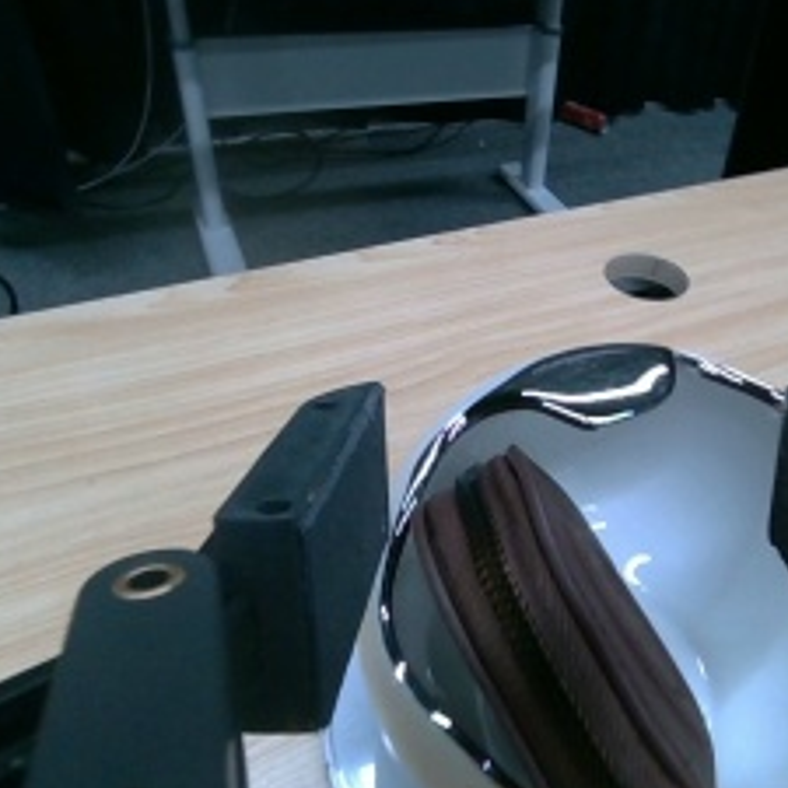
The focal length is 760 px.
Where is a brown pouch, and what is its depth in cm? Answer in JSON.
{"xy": [586, 691], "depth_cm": 12.9}
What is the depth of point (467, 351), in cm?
38.0
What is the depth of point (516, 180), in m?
1.914
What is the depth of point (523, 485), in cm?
14.7
